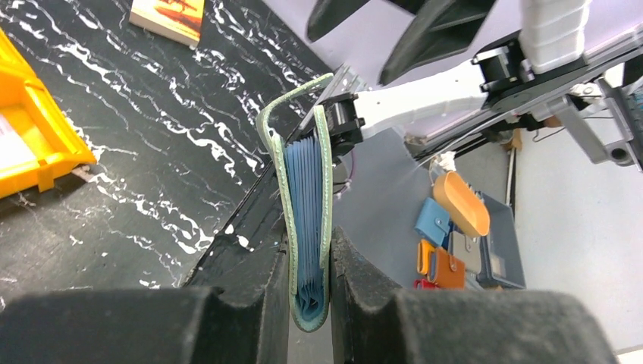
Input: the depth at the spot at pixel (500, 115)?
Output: Close to 0.71 meters.
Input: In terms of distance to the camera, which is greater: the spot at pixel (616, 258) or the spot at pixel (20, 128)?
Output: My answer is the spot at pixel (616, 258).
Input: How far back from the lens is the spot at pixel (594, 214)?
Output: About 2.41 meters from the camera.
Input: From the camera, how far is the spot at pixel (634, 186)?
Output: Somewhere near 2.33 meters.
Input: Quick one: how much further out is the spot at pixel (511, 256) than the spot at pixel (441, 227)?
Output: 1.57 meters behind.
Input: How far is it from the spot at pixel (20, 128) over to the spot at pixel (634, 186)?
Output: roughly 3.28 meters
